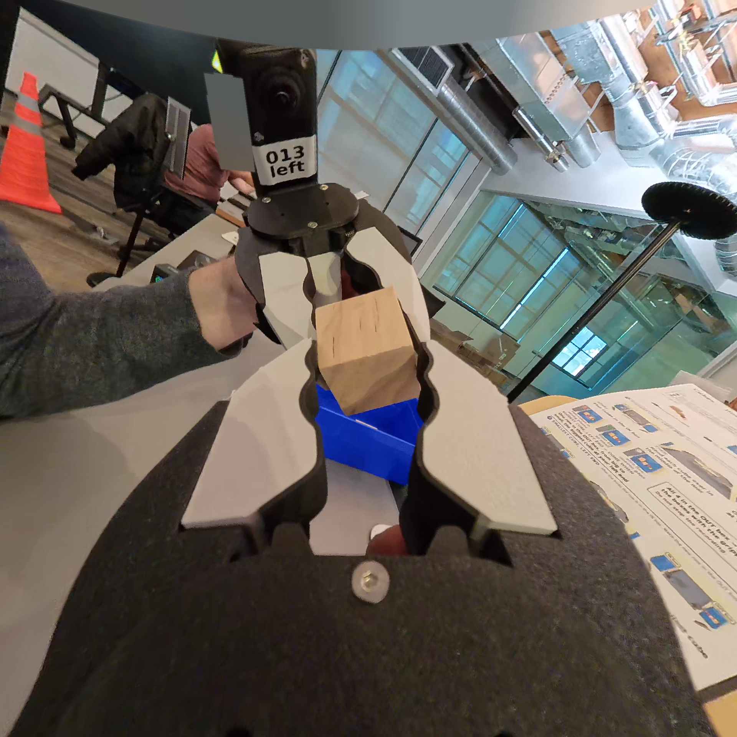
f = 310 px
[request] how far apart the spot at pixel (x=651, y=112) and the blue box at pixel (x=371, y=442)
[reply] In the real scene, the spot at pixel (x=651, y=112) and the blue box at pixel (x=371, y=442) are separated by 11.2ft, point to point.
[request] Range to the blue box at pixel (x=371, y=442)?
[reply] The blue box at pixel (x=371, y=442) has a depth from the camera of 1.7ft.
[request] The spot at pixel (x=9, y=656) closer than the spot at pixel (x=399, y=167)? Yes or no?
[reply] Yes.
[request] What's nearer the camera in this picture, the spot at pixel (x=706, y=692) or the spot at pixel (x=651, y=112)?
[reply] Depth-wise, of the spot at pixel (x=706, y=692) and the spot at pixel (x=651, y=112), the nearer is the spot at pixel (x=706, y=692).
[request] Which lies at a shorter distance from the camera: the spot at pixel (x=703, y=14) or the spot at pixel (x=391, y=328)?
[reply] Between the spot at pixel (x=391, y=328) and the spot at pixel (x=703, y=14), the nearer to the camera turns out to be the spot at pixel (x=391, y=328).
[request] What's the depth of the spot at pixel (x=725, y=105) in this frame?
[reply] From the viewpoint of this photo, the spot at pixel (x=725, y=105) is 7.6ft away.
